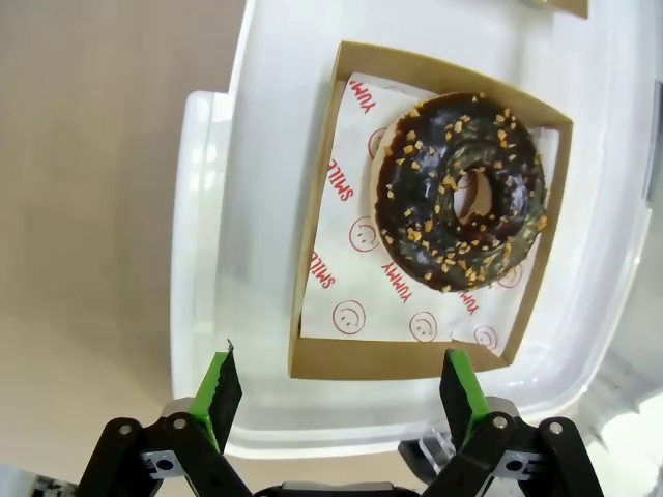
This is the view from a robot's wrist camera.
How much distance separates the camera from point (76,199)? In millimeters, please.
151

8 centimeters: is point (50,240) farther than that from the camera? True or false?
true

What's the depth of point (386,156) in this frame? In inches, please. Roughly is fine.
6

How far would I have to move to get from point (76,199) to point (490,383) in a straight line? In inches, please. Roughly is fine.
11

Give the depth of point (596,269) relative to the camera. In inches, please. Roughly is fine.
9

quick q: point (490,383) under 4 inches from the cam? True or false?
false

